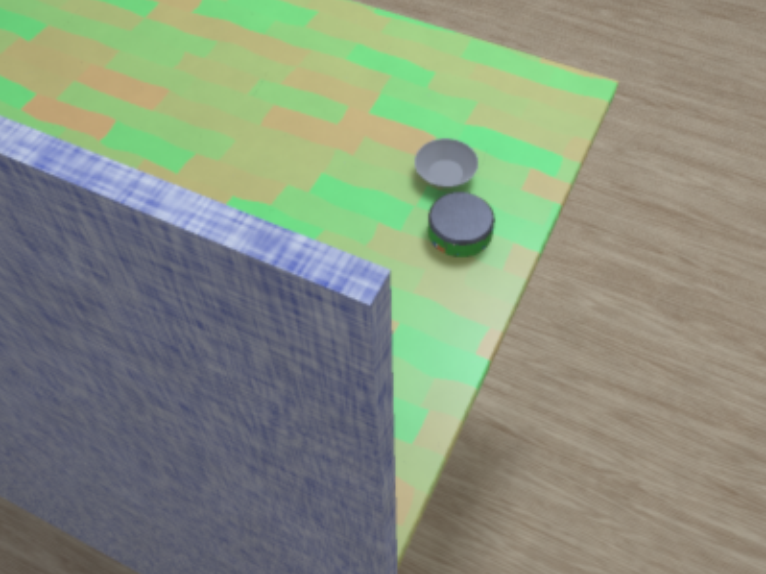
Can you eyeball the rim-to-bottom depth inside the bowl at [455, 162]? roughly 2.2 cm
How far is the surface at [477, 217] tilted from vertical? roughly 90 deg
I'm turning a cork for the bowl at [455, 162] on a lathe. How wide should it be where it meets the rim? roughly 8.4 cm
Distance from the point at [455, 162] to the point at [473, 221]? roughly 13.4 cm
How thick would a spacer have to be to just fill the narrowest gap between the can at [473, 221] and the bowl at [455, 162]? roughly 1.7 cm
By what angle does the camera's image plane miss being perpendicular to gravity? roughly 33 deg
